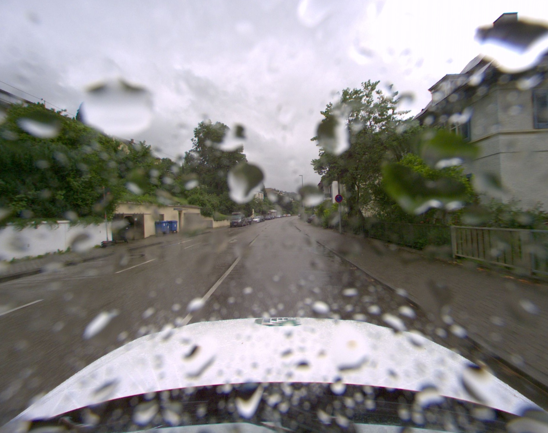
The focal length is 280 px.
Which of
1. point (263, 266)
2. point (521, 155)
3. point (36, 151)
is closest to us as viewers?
point (263, 266)

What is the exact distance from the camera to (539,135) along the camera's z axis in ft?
35.4

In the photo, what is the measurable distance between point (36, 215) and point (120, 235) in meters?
5.91

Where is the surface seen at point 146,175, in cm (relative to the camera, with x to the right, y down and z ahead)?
(-1405, -446, 3096)

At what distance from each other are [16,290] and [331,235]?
1624 cm

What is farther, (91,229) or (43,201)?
(91,229)

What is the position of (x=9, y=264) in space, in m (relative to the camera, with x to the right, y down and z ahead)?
(-10.29, 1.84, 10.94)

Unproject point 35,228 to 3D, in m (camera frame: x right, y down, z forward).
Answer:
(-10.46, 0.53, 12.33)

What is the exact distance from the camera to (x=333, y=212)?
27.4 metres

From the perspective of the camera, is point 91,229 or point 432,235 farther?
point 91,229

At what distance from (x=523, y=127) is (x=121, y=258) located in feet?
55.9

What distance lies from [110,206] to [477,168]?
65.7 feet

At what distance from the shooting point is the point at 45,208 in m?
13.1

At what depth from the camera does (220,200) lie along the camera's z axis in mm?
54557

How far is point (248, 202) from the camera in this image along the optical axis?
7068cm

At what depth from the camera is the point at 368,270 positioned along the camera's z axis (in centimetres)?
746

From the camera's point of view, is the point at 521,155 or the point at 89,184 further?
the point at 89,184

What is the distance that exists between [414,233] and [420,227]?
518 mm

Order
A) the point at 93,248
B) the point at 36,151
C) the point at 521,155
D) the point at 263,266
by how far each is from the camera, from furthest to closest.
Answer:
the point at 93,248 → the point at 36,151 → the point at 521,155 → the point at 263,266

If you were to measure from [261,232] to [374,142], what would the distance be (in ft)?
52.0

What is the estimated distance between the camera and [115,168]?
17.4 meters

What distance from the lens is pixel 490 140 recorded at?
448 inches

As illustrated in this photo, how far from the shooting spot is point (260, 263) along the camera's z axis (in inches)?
353
